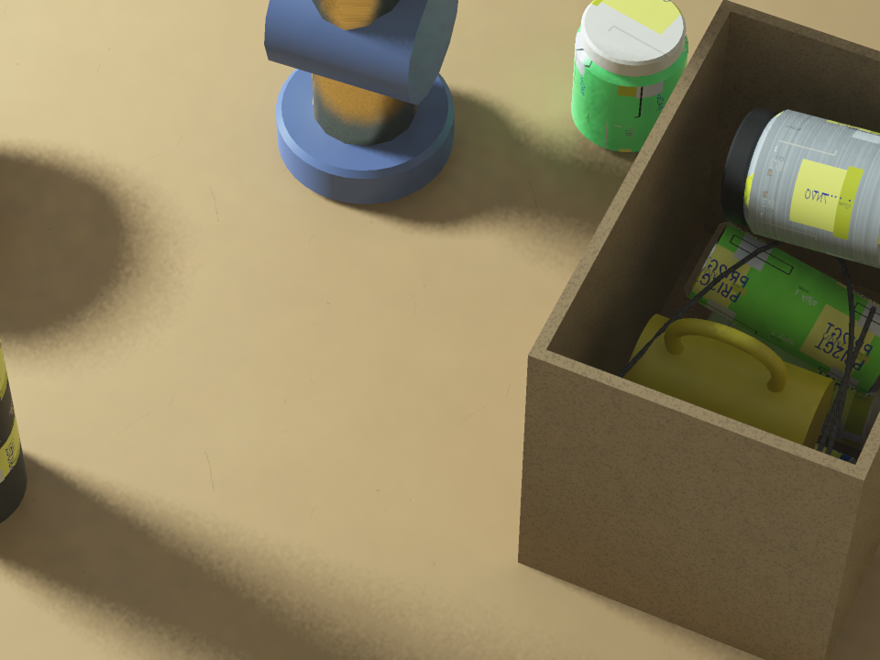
- how far away is the jar at (626, 69) from the camera in this shot
Answer in feet.
- Looks like 6.3 feet.
- What distance is point (613, 291) from the camera at, in feet?
- It's 5.7 feet away.
- Calculate the distance from point (682, 46) to point (289, 588). Answer in feet.
- Estimated: 1.5 feet.
- Could you estimate how far point (672, 584) is from the camera, in feet?
- Point (672, 584) sits about 5.7 feet away.
- How far away from the viewer does point (500, 265) sit, in feet?
- Depth: 6.3 feet.
- Is point (289, 588) nearer than 14 feet to the camera or not?
- yes
